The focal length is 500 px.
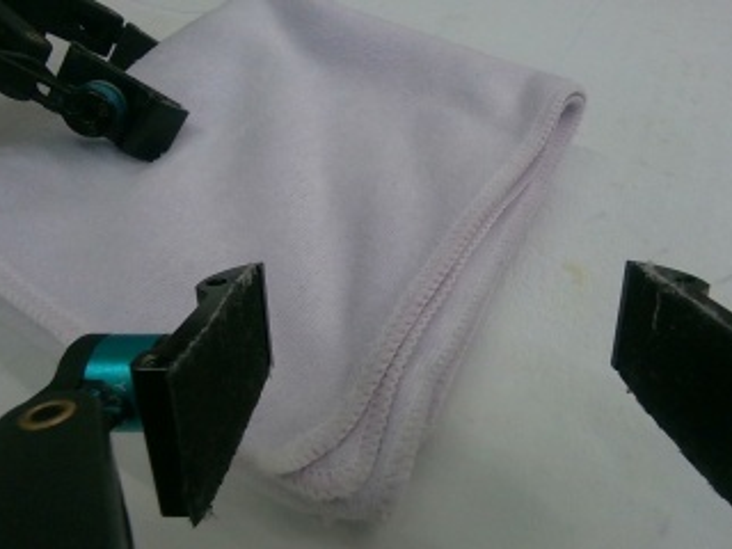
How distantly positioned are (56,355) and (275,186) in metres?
0.091

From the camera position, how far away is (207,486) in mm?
76

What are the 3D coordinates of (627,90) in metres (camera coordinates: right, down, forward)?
(0.134, -0.094, 0.247)

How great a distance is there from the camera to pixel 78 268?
16.9 cm

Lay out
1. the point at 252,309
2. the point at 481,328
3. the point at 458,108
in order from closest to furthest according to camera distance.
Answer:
the point at 252,309 < the point at 481,328 < the point at 458,108

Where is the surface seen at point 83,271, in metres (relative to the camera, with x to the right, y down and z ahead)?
(-0.093, -0.001, 0.168)

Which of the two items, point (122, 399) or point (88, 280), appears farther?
point (88, 280)

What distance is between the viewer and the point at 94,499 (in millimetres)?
49

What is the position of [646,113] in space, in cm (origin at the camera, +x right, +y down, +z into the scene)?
(13.6, -7.8, 23.4)

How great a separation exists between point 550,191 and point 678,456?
110mm

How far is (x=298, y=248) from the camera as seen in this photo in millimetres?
170

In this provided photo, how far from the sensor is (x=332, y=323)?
0.154 metres

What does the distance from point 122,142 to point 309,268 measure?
93mm

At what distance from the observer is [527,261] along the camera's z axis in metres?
0.180

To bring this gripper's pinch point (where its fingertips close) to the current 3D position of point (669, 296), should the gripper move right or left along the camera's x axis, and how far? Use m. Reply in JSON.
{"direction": "right", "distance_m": 0.036}

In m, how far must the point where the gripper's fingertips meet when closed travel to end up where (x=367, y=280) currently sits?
0.050

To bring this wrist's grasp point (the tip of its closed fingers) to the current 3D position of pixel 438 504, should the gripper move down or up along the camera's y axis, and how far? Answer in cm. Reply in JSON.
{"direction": "down", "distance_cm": 5.5}

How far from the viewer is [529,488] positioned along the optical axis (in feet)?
0.435

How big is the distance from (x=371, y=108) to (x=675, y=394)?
0.153m

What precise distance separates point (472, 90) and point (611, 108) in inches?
3.65

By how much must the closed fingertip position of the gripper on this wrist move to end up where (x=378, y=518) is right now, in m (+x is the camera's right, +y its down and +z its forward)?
(-0.011, 0.058, 0.018)

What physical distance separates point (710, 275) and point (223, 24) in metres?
0.224

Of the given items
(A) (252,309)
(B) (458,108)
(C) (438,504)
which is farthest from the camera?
(B) (458,108)

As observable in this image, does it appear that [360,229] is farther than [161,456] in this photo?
Yes

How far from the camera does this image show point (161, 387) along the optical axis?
0.221ft

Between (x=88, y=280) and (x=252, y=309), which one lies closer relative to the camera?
(x=252, y=309)

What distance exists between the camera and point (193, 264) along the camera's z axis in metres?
0.170
